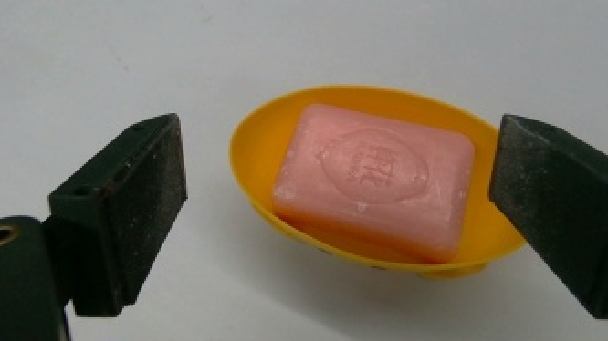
### Please give distance of the bowl seen at [492, 237] from the pink soap bar seen at [371, 190].
1.9 inches

### What's the camera's distance to the bowl?
5.9 inches

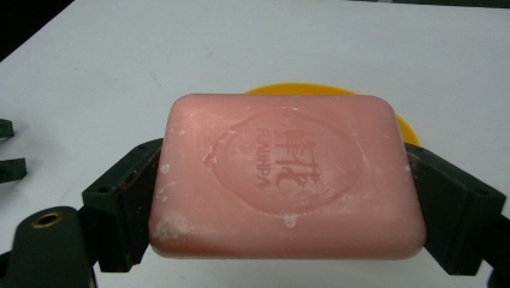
### What's the camera's distance to the pink soap bar?
2.8 inches

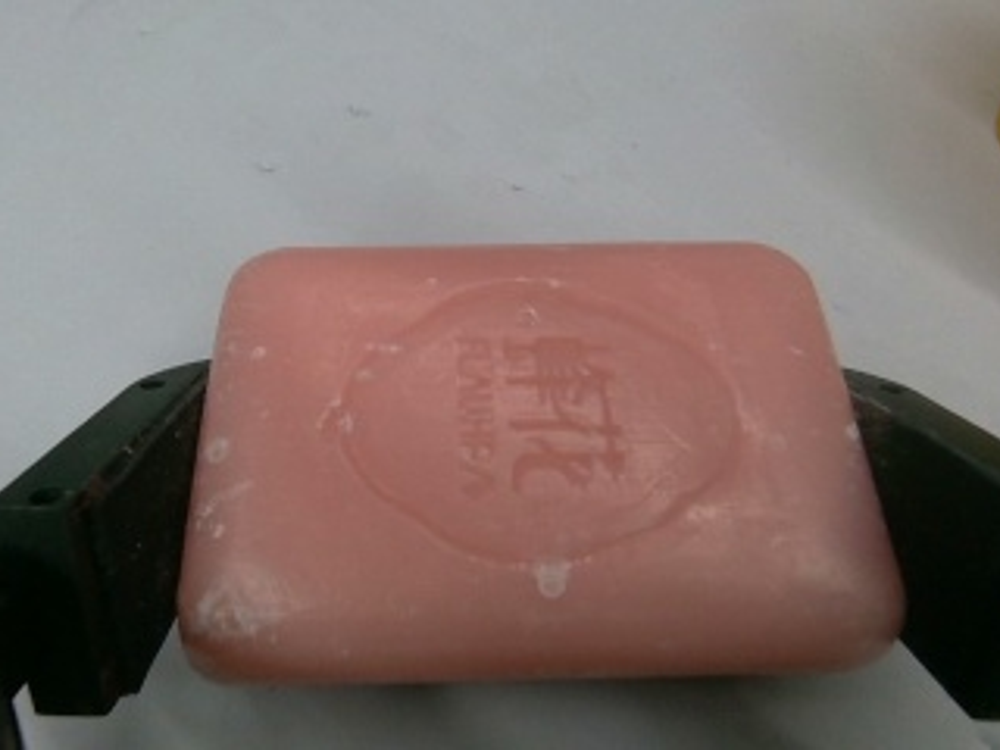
### What's the camera's distance to the pink soap bar?
2.6 inches

